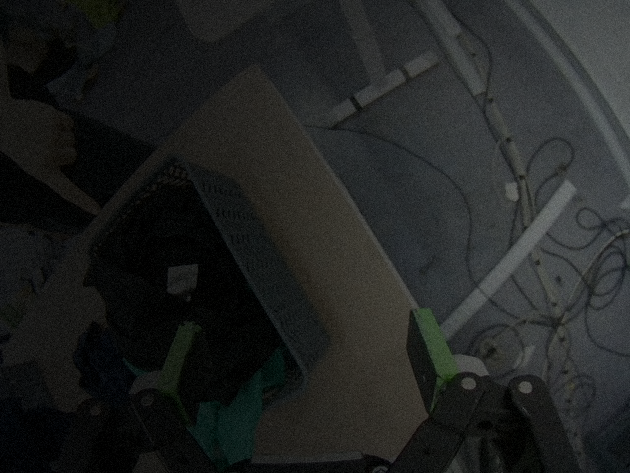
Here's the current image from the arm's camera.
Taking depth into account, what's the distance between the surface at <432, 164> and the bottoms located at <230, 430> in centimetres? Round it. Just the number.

115

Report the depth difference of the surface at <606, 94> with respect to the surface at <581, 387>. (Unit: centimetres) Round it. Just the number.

-14

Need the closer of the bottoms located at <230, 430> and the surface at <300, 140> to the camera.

bottoms located at <230, 430>

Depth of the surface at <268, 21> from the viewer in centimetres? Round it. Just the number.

142

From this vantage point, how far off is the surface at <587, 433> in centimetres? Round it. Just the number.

104

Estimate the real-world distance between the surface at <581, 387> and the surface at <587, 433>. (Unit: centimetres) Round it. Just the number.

25

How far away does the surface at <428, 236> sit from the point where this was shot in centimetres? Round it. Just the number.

125

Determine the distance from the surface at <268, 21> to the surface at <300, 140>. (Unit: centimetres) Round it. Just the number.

132

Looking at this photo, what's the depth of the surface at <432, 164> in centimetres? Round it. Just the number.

124

